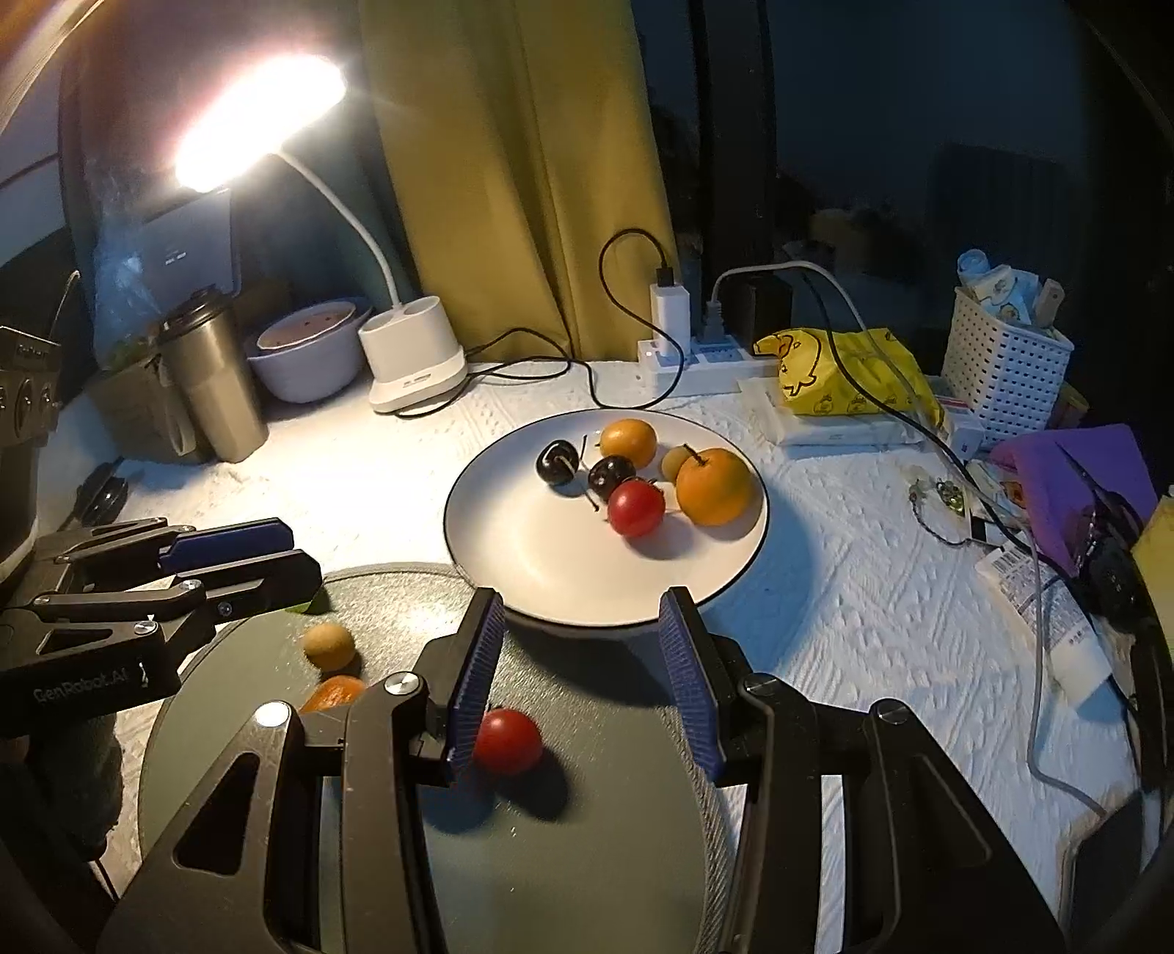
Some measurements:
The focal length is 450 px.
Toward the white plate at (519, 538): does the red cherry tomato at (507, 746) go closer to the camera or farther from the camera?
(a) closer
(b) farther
(b) farther

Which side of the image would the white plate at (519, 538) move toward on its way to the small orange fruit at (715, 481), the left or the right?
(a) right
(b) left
(a) right

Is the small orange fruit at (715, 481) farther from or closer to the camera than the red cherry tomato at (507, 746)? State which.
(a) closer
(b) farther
(b) farther

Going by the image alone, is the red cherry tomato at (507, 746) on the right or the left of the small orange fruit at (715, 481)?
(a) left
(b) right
(a) left

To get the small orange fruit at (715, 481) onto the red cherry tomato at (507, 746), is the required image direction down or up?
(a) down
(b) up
(a) down

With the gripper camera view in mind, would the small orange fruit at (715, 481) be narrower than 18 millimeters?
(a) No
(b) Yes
(a) No

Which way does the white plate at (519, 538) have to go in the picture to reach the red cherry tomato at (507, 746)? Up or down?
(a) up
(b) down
(b) down

